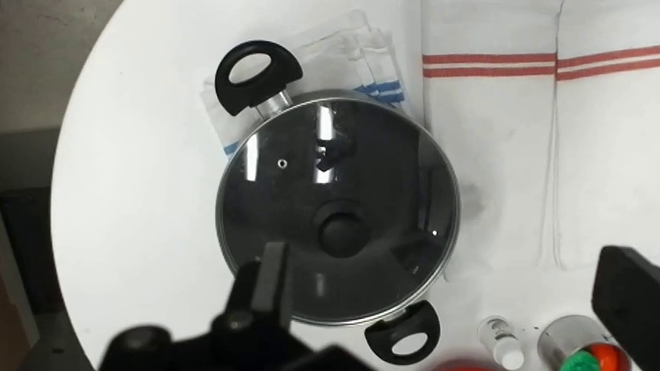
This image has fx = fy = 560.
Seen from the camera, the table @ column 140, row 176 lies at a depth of twenty-six inches.
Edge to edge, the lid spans ten inches.
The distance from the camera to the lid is twenty-one inches.
